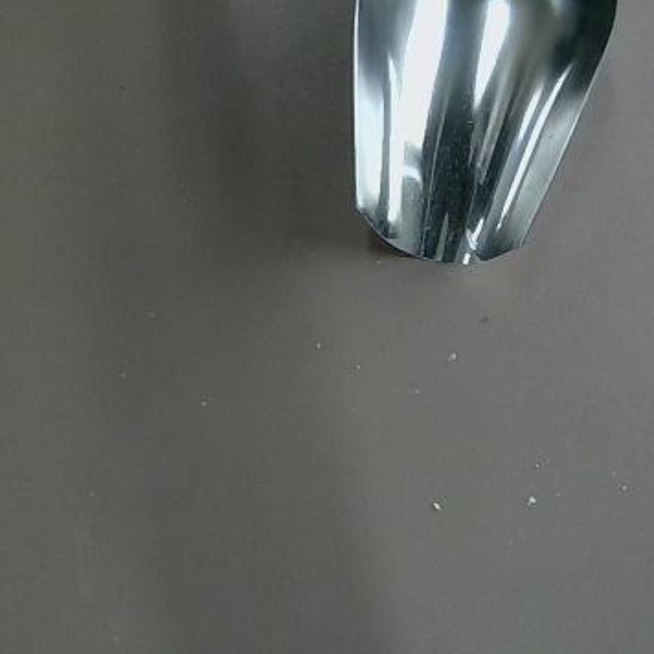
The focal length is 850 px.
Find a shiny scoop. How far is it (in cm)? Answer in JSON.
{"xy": [480, 61], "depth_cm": 33.1}
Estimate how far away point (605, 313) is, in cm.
35.1
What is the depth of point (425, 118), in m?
0.33
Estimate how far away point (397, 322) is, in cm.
35.4
